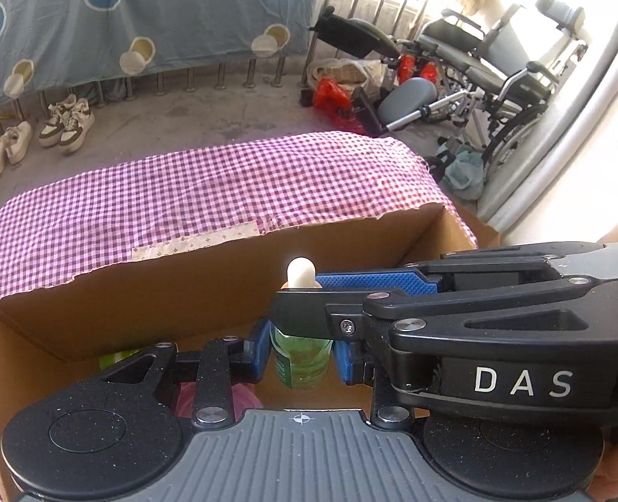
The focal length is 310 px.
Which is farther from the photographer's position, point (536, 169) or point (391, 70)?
point (391, 70)

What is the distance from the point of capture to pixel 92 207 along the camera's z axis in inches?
9.85

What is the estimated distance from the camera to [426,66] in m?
1.146

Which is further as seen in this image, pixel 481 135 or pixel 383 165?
pixel 481 135

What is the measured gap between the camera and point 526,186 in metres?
0.842

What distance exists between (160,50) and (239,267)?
48.63 inches

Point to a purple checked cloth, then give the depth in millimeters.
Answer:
(204, 188), 287 millimeters

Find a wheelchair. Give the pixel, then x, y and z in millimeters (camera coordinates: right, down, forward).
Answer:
(502, 66), at (861, -817, 978)

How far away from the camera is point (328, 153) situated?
321 mm

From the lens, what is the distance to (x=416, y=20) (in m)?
1.195

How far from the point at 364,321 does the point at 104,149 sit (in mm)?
1157

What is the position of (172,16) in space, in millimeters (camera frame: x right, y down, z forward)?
(-509, -890, 820)

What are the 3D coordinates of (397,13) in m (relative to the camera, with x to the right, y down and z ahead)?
(0.454, -1.198, 1.158)

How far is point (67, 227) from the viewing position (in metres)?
0.229

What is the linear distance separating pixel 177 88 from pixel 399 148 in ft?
4.017

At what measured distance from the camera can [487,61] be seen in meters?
1.038

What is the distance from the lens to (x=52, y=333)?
132 millimetres

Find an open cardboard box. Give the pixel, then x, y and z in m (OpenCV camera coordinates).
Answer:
(204, 294), at (-0.059, 0.025, 0.165)

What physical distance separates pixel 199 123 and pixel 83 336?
109.9 cm

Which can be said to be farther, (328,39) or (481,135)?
(481,135)

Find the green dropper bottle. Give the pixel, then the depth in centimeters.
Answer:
(301, 362), 11.9 centimeters
